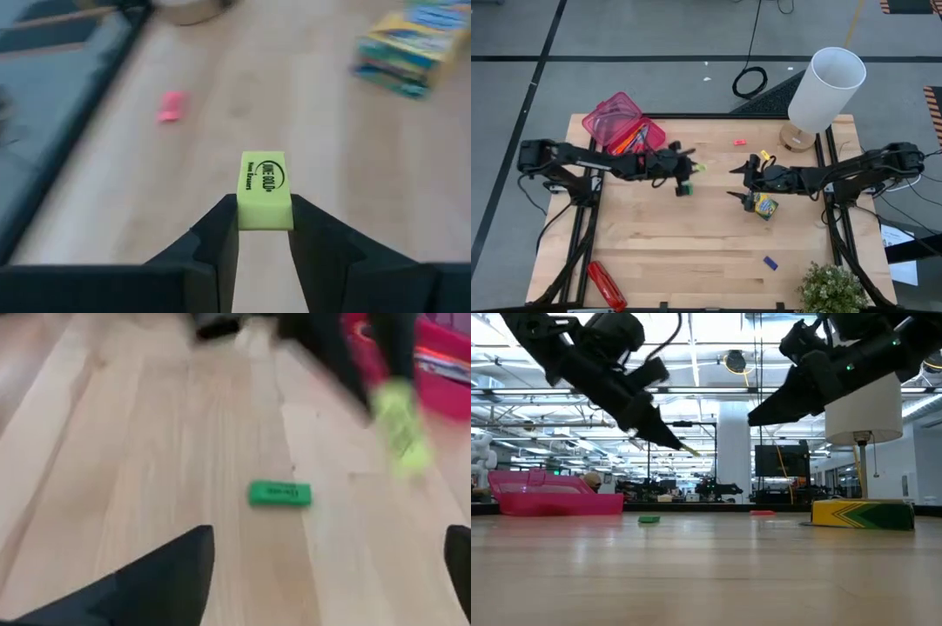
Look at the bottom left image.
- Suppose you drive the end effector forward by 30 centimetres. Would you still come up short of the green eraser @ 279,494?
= no
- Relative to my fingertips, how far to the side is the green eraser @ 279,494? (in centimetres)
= 2.0 left
